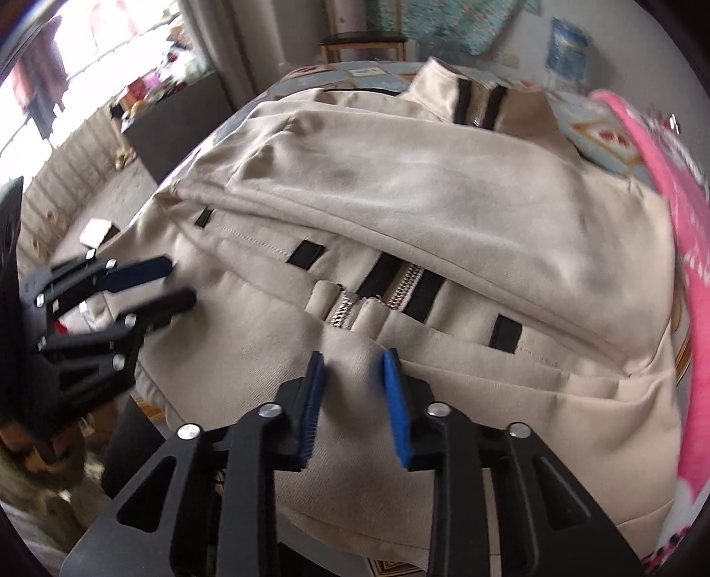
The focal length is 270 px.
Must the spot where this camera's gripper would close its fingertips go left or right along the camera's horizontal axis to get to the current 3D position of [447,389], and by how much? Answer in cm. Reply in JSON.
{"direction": "right", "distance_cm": 4.3}

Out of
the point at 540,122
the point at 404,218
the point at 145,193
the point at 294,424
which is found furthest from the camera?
the point at 145,193

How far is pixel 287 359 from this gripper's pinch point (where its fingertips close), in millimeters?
33

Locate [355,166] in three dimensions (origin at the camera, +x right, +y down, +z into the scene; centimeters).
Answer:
(0.3, -10.3, 20.5)

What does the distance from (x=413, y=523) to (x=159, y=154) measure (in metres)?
1.584

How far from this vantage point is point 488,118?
210mm

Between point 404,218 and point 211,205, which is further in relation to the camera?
point 211,205

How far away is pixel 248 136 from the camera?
0.238 m

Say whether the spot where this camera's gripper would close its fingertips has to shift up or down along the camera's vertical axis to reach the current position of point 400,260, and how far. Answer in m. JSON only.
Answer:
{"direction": "up", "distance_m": 0.056}

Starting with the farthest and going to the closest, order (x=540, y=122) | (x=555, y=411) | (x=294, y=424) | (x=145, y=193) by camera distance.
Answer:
(x=145, y=193), (x=540, y=122), (x=555, y=411), (x=294, y=424)

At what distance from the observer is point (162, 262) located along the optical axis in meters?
0.161

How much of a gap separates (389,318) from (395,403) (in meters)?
0.052

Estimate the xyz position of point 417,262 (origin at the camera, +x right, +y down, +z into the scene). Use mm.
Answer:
(37, -17, 150)

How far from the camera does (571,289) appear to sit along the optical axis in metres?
0.115

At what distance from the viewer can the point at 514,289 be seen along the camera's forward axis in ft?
0.418

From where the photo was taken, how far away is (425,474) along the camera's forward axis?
0.314 feet

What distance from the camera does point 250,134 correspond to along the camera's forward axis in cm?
24.0

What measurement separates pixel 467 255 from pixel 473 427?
9.5 centimetres

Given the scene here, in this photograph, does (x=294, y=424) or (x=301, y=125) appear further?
(x=301, y=125)

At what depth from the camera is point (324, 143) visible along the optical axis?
224 millimetres

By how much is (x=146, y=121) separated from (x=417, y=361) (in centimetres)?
149.3

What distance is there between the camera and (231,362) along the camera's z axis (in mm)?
134

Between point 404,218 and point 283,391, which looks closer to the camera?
point 283,391

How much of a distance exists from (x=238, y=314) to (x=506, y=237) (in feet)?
0.555

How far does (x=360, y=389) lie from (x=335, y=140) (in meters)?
0.215

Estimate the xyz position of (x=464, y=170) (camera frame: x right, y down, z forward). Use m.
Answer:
(0.089, -0.097, 0.187)

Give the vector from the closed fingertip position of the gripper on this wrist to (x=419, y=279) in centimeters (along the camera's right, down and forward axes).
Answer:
(3.8, -4.4, 2.5)
